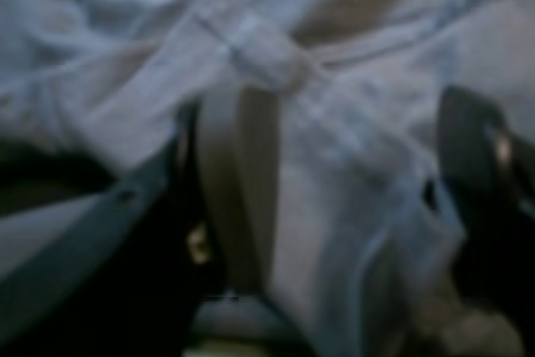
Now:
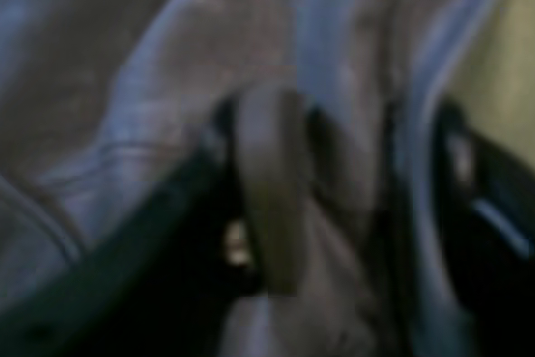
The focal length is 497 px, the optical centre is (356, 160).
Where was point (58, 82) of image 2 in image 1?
out of view
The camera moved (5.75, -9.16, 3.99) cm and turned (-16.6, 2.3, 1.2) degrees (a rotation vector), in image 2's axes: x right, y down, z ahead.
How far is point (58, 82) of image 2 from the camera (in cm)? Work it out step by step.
Match in image 1: out of view, so can't triangulate
Depth by eye: about 11.1 cm
